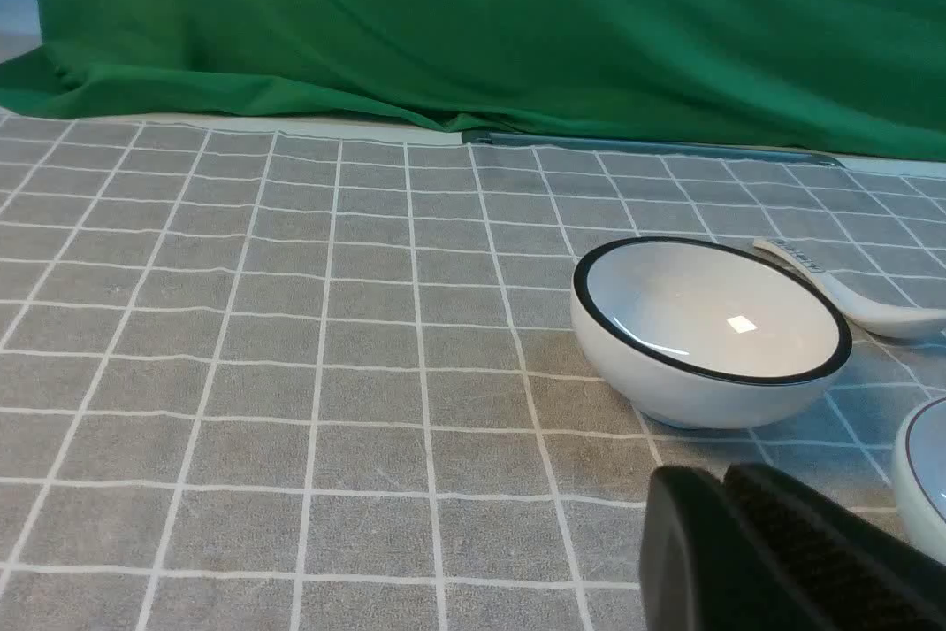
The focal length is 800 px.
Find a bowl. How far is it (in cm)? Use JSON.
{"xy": [713, 337], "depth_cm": 36.4}
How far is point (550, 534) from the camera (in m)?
0.298
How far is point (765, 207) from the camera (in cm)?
55.1
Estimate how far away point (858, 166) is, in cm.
62.3
